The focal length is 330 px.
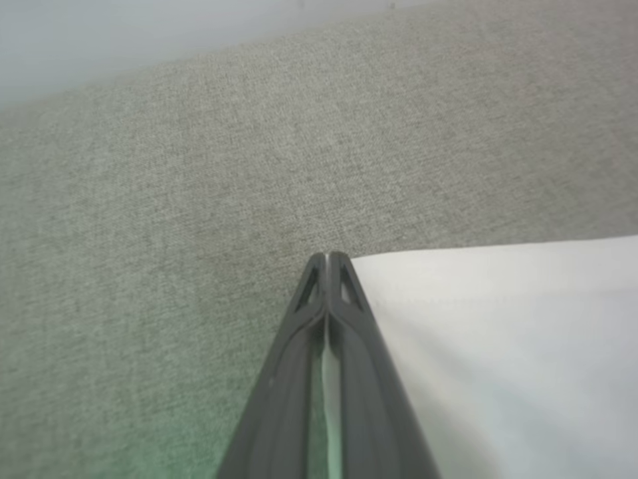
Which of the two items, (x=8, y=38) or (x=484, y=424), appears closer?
(x=484, y=424)

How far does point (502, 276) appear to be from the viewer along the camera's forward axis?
0.10m

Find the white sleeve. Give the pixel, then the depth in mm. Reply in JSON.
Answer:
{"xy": [562, 346], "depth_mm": 89}

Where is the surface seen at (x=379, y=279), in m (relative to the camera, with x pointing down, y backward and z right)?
(0.012, -0.097, 0.018)

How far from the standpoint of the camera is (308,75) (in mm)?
135

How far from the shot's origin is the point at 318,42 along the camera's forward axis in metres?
0.15

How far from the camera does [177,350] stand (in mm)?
88

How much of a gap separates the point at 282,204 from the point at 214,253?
0.086 ft

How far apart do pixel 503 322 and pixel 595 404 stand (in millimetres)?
32

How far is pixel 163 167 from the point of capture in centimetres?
11.5

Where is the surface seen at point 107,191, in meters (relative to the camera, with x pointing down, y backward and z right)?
(-0.017, -0.112, -0.073)

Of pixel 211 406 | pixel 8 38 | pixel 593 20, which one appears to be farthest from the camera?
pixel 8 38

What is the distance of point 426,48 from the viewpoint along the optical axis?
0.459 ft

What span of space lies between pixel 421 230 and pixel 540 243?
0.04 metres

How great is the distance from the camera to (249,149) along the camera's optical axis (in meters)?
0.12

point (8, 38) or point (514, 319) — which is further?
point (8, 38)

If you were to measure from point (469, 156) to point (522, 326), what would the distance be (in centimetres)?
5.9

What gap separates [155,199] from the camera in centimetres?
10.9
